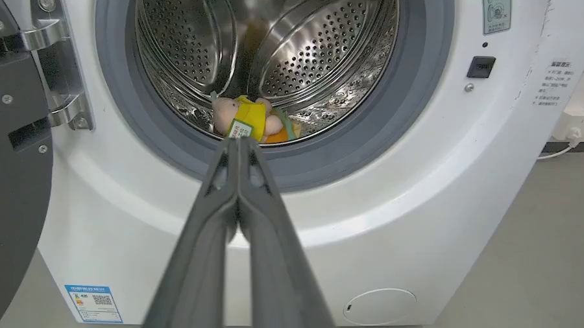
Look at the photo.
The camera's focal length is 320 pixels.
> Give a pixel on the doll, and its distance along the optical axis in cm. Write "N/A" for anything that's not in the picture.
(243, 118), 50.2 cm
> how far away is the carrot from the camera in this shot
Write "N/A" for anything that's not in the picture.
N/A
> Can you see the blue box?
No
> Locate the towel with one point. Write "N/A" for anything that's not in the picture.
N/A
